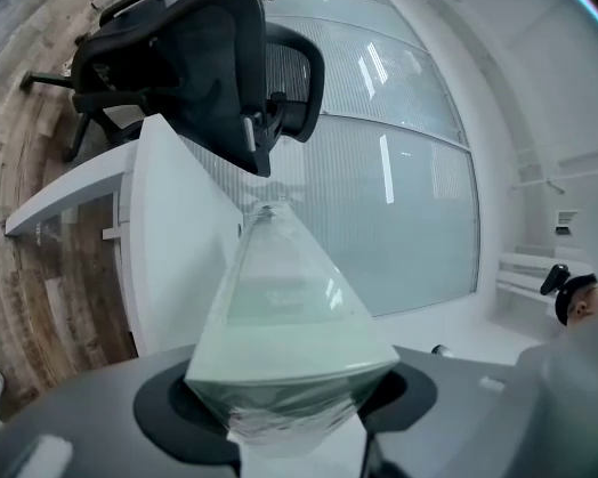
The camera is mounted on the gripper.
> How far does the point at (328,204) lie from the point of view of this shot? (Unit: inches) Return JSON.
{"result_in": 32.0}
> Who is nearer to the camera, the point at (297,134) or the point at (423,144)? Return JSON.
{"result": "point at (297,134)"}
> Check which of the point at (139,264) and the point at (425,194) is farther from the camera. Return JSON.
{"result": "point at (425,194)"}
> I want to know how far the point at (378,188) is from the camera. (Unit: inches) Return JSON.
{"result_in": 33.3}
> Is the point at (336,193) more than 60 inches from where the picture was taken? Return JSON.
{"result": false}
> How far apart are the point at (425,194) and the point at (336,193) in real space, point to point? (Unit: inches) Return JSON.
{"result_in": 22.5}
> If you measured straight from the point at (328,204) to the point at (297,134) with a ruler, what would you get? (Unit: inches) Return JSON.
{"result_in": 16.1}
